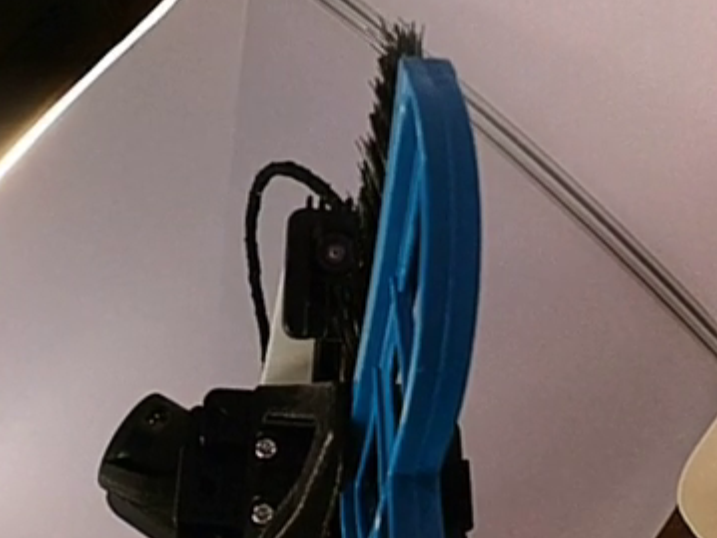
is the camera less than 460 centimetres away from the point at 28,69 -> yep
